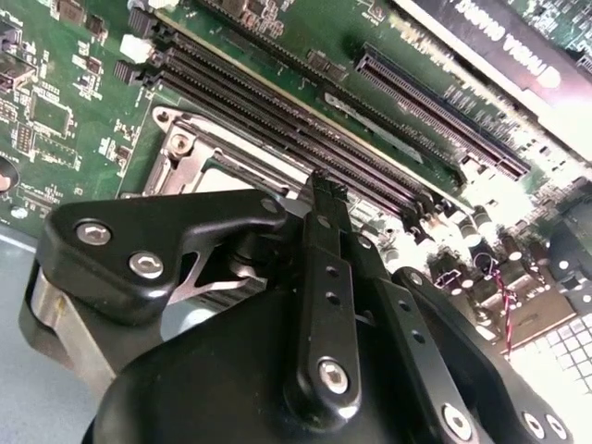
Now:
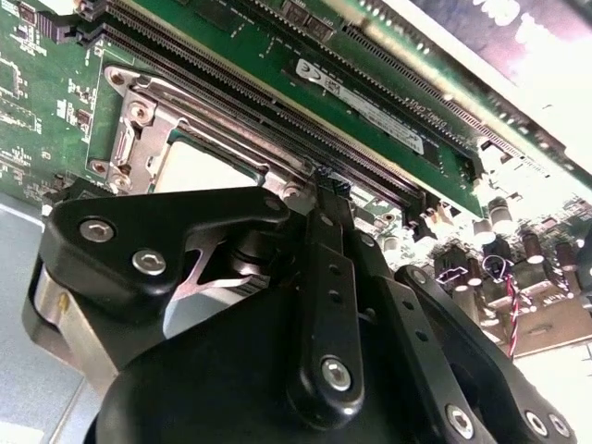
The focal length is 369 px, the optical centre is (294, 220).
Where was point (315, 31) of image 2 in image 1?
[333, 74]
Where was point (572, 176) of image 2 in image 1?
[544, 137]
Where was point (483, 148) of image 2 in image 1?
[463, 162]
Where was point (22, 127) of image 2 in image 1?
[62, 165]
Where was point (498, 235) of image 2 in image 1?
[482, 237]
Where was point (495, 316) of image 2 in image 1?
[487, 317]
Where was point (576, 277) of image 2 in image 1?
[549, 271]
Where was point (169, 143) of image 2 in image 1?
[202, 171]
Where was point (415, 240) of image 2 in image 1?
[417, 243]
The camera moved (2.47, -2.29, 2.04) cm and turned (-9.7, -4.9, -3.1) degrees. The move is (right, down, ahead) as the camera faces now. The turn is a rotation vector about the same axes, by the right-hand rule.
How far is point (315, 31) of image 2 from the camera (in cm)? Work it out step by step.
Match in image 1: (333, 74)
Lens distortion: small
Without the rotation = (333, 74) rotated by (9.7, 4.9, 3.1) degrees = (381, -4)
Shift in x = 381 - 315 = 66 px
Pixels from centre = 381 - 294 = 87 px
Depth = (focal length · move right - pixels from centre · move ahead) / shift = (369 · 2.47 - 87 · 2.04) / 66 = (911.43 - 177.48) / 66 = 733.95 / 66 = 11.1 cm
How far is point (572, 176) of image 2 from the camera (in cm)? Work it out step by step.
Match in image 1: (544, 137)
Lens distortion: small
Without the rotation = (544, 137) rotated by (9.7, 4.9, 3.1) degrees = (615, 76)
Shift in y = 76 - 176 = -100 px
Pixels from centre = 76 - 220 = -144 px
Depth = (focal length · move down - pixels from centre · move ahead) / shift = (369 · (-2.29) - (-144) · 2.04) / (-100) = (-845.01 - (-293.76)) / (-100) = -551.25 / (-100) = 5.5 cm
